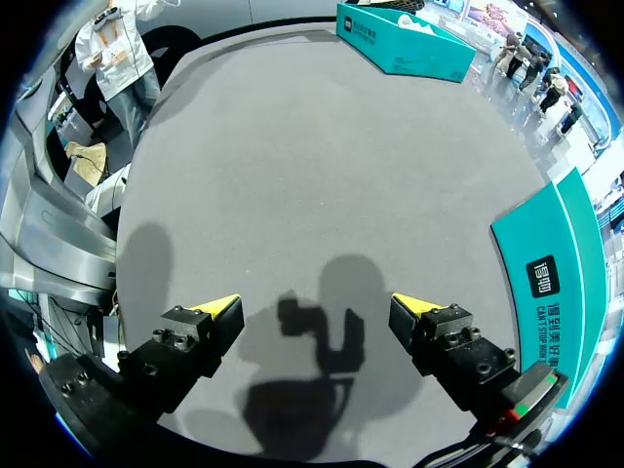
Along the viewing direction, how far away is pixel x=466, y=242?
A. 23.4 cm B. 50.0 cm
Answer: A
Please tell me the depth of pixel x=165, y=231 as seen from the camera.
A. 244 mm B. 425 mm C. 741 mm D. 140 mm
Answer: A
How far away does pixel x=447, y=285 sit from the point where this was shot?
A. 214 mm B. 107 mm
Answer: A
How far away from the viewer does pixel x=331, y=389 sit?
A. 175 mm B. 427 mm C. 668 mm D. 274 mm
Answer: A
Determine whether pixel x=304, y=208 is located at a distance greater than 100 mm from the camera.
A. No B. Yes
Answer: B
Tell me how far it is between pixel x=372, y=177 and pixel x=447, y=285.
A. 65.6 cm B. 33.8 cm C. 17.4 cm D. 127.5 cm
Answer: C
